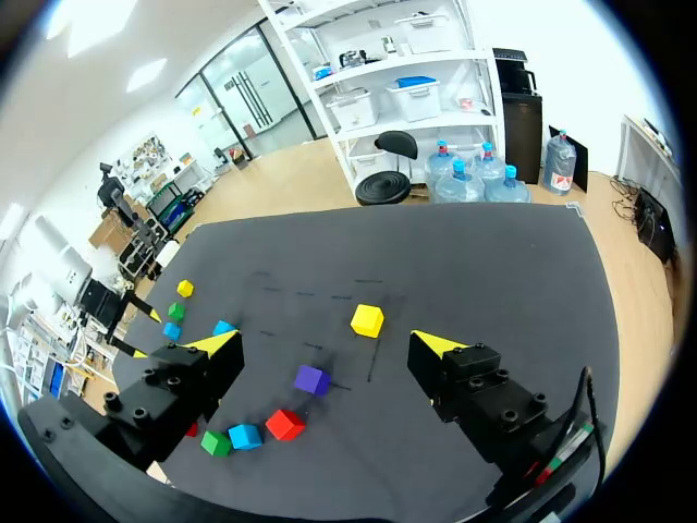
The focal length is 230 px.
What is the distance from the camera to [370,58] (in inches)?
43.52

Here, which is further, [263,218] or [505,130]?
[505,130]

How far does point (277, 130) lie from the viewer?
142.33 inches

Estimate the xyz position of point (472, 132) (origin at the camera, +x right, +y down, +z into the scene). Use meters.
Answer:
(0.959, -0.850, 1.224)

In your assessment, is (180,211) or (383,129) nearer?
(383,129)

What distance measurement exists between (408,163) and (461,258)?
1.284 meters

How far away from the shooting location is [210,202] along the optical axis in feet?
12.110

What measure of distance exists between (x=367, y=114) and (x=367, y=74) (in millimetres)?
460

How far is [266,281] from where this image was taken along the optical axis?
44.0 centimetres

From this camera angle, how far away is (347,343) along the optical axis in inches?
11.39

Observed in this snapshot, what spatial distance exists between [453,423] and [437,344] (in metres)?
0.182

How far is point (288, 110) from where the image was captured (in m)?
3.258

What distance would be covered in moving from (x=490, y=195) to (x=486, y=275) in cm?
84.4

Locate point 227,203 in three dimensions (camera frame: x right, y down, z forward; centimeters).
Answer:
(-165.6, -79.2, 322.8)

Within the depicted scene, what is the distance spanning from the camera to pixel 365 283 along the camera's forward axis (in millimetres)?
346

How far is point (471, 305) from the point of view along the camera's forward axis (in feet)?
0.826

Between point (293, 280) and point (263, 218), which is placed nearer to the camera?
point (293, 280)

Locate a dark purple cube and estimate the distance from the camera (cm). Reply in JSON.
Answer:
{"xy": [313, 379], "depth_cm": 24.0}
